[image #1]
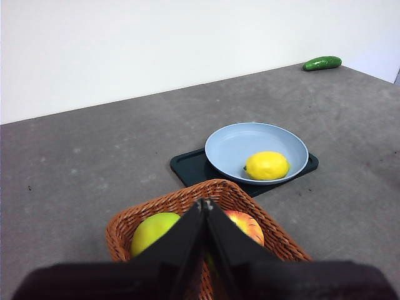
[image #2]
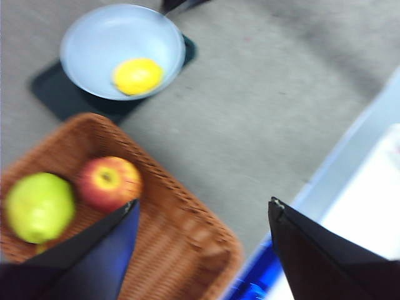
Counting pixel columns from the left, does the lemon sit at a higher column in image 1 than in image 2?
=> yes
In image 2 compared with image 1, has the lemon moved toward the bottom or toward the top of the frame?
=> toward the top
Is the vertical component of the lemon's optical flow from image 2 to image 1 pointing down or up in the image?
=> down
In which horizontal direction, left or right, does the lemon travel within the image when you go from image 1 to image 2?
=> left
